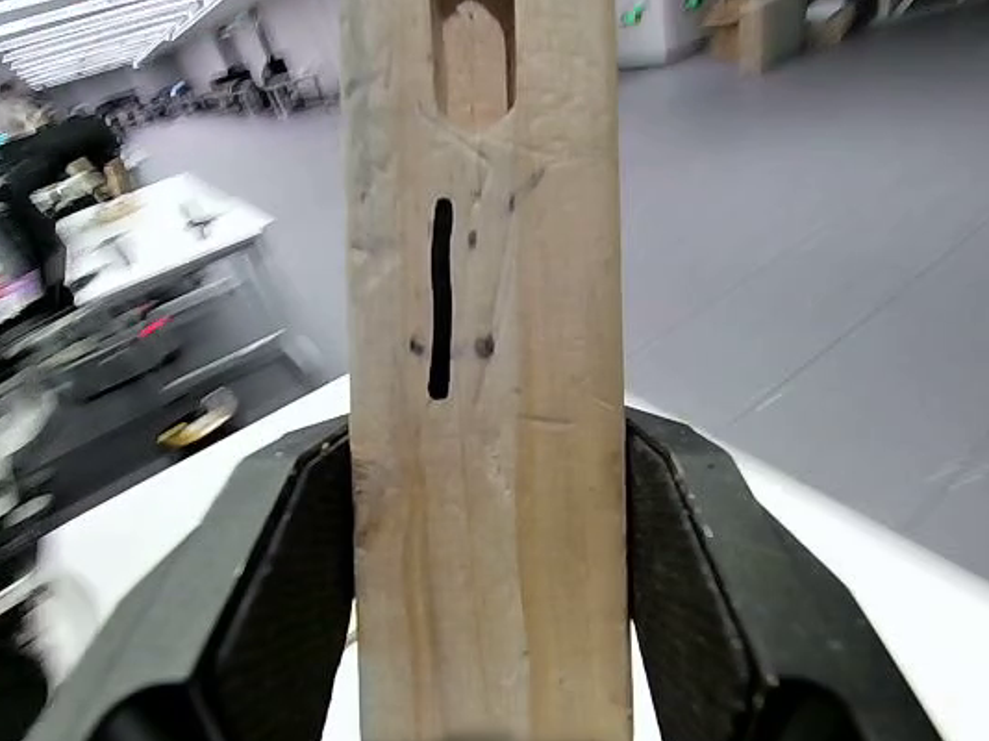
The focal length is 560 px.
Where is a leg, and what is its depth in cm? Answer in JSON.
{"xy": [482, 295], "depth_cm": 7.9}
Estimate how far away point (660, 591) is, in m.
0.070
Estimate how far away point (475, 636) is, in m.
0.081
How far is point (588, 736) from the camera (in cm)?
8.1
